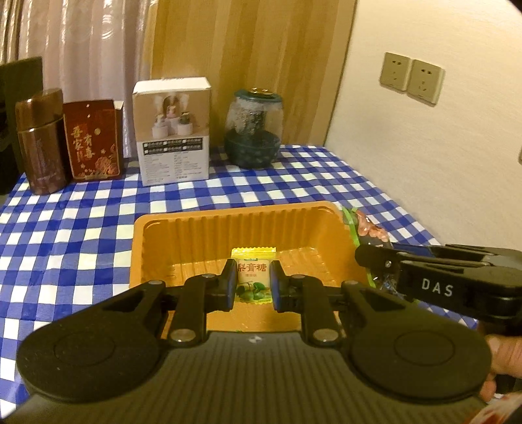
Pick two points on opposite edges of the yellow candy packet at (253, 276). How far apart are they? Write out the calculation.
True span ≈ 3.6 cm
Edges: (253, 247), (253, 303)
Span in the image = 303 - 247 = 56 px
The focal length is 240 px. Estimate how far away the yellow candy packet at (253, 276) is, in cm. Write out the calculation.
Distance from the camera = focal length · true span / span in the image = 240 · 3.6 / 56 = 15.4 cm
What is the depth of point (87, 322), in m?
0.06
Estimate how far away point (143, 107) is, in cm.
34.6
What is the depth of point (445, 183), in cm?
38.3
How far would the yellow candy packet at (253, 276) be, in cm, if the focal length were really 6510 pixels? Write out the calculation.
Distance from the camera = focal length · true span / span in the image = 6510 · 3.6 / 56 = 418.5 cm
